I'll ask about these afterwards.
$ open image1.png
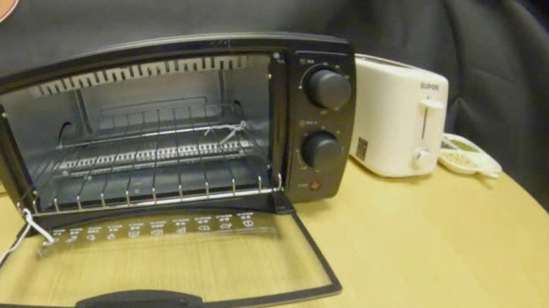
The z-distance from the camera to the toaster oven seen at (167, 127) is 40.7 cm.
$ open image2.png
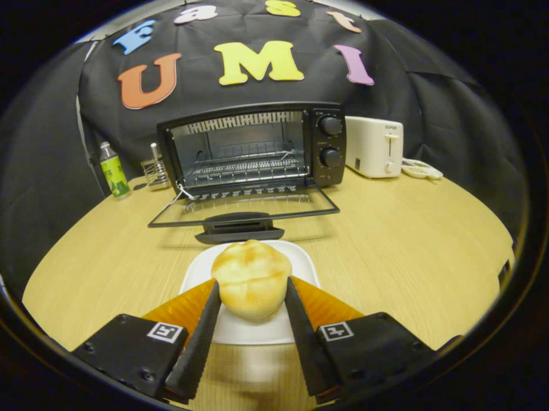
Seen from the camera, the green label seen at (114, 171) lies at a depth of 37.3 cm.
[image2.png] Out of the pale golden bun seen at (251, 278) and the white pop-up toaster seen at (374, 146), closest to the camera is the pale golden bun.
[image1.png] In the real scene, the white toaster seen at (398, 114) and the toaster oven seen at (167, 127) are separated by 30.1 cm, point to point.
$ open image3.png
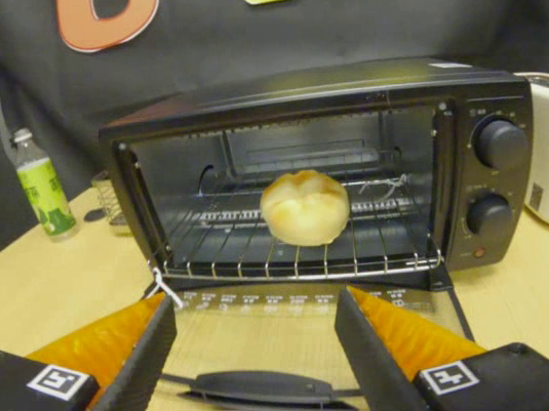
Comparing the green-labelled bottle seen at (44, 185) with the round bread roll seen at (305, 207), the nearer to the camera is the round bread roll.
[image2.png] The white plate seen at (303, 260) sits 18.8 cm from the camera.
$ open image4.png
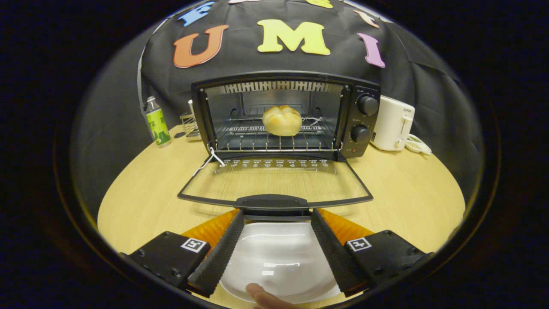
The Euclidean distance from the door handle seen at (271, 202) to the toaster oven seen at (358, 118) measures 20.3 cm.
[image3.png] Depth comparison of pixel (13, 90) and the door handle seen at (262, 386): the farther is pixel (13, 90).
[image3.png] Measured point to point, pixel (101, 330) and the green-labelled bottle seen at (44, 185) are 42.3 cm apart.
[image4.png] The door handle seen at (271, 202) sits 14.7 cm from the camera.
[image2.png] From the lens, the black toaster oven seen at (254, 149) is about 49.3 cm away.
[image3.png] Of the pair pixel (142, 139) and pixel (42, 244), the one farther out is pixel (42, 244).
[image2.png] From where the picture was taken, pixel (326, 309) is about 9.0 cm away.
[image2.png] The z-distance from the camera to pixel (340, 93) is 61.7 cm.
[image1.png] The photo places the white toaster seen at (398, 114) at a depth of 34.2 cm.
